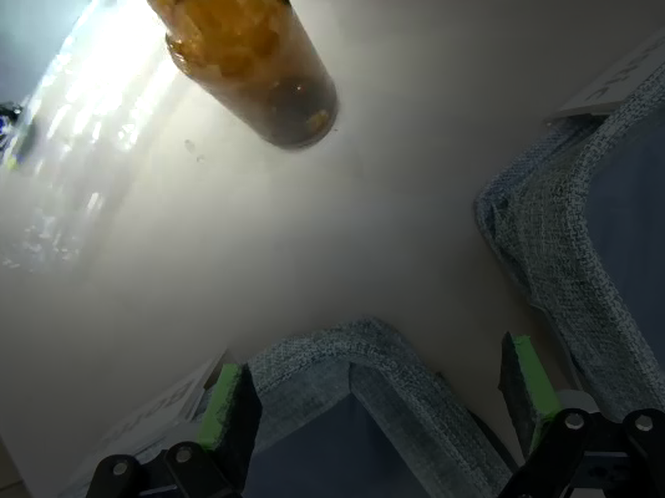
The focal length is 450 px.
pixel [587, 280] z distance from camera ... 0.12 m
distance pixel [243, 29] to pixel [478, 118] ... 0.15 m
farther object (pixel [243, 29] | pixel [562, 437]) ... pixel [243, 29]
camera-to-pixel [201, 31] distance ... 0.15 m
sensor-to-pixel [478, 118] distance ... 0.24 m
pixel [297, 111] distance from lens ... 0.22 m
